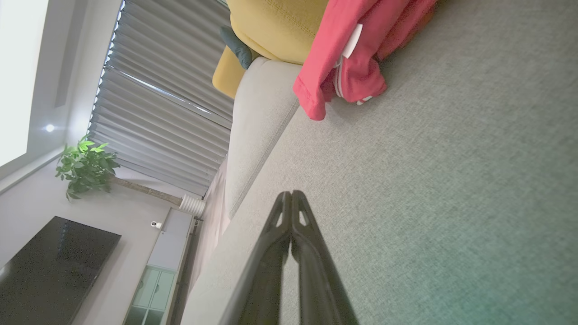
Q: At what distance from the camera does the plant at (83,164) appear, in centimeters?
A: It's about 282.1 cm away.
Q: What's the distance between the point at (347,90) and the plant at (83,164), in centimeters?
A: 379.5 cm or so.
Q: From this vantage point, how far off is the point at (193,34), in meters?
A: Somewhere near 3.163 m.
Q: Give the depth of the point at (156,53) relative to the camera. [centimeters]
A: I'd estimate 318.8 cm.
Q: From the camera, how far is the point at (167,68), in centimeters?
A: It's roughly 330.6 cm from the lens.
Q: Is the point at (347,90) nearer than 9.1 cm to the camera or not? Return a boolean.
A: false
